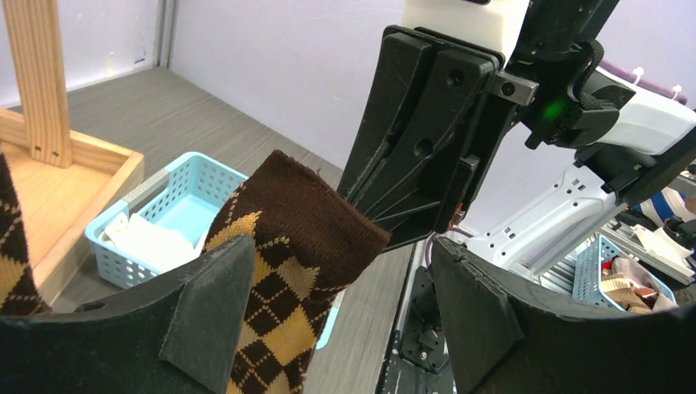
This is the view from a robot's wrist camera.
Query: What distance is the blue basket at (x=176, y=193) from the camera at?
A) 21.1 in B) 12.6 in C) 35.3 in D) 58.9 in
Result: A)
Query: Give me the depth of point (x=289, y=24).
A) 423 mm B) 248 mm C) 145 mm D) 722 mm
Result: D)
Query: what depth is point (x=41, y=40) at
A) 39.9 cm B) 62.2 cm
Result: A)
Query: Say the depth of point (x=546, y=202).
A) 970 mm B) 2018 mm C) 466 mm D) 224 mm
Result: C)
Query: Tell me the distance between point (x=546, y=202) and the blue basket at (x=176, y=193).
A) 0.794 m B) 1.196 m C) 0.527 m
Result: C)
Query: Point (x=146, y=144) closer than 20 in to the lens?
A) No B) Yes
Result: A)
